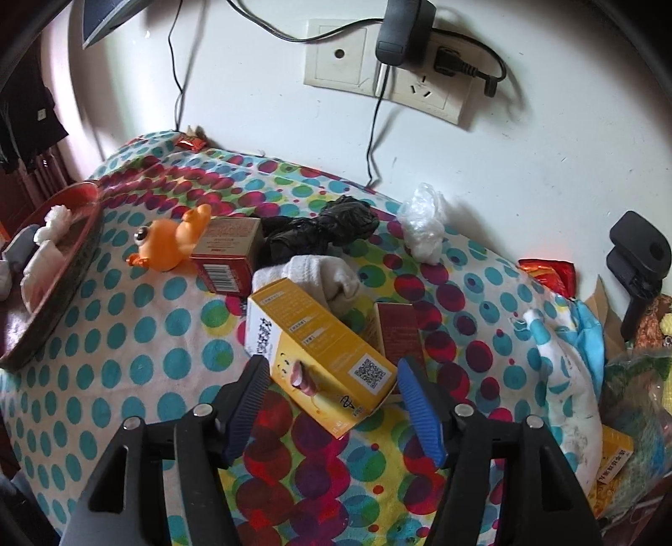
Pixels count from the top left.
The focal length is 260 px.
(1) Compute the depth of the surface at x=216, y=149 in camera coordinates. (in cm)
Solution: 34 centimeters
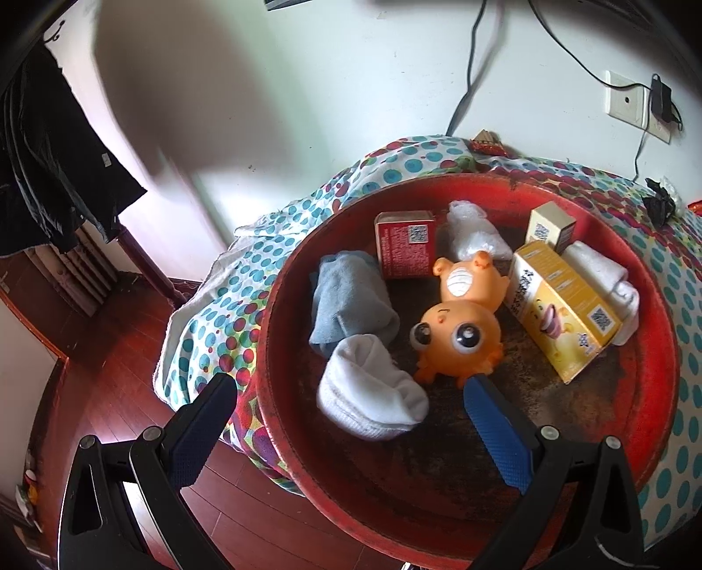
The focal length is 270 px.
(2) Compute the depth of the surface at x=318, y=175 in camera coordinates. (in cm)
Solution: 53 centimeters
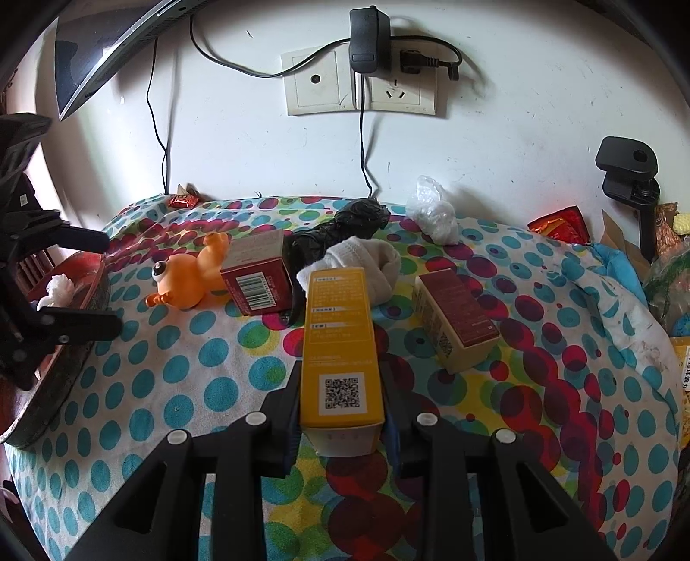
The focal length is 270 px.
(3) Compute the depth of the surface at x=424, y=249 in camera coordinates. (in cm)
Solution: 24 centimeters
